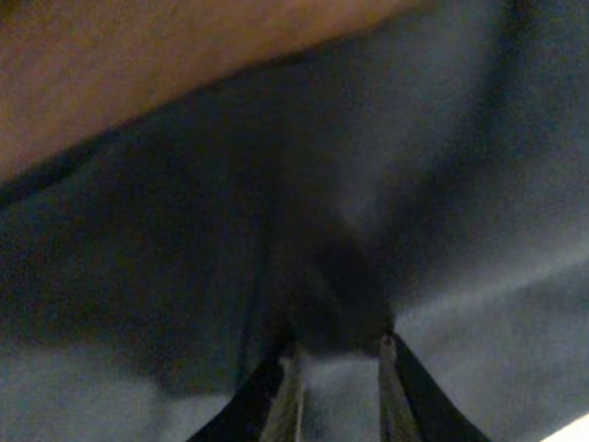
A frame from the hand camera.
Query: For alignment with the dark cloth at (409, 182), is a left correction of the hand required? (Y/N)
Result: N.
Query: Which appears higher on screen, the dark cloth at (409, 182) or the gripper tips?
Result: The dark cloth at (409, 182).
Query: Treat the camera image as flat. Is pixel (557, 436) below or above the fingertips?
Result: Below.
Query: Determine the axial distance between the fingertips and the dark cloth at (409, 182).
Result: 1.0 centimetres.
